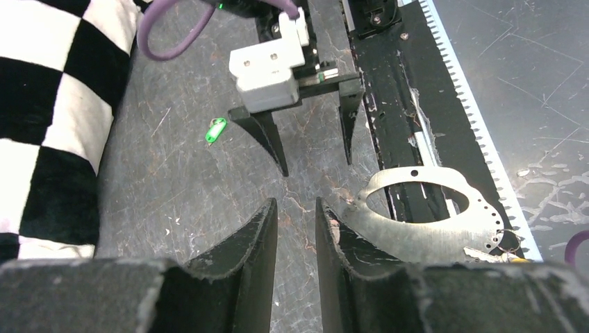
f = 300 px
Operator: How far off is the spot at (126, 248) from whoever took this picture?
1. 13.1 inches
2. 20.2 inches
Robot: 2. 20.2 inches
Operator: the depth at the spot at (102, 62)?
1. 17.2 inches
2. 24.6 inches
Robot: 2. 24.6 inches
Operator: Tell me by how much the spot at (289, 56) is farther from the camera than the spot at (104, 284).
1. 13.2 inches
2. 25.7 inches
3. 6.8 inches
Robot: 3. 6.8 inches
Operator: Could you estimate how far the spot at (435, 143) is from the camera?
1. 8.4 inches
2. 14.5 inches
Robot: 2. 14.5 inches
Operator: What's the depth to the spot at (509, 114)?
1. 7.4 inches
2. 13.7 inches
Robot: 2. 13.7 inches
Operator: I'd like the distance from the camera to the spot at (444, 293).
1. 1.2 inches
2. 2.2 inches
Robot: 1. 1.2 inches
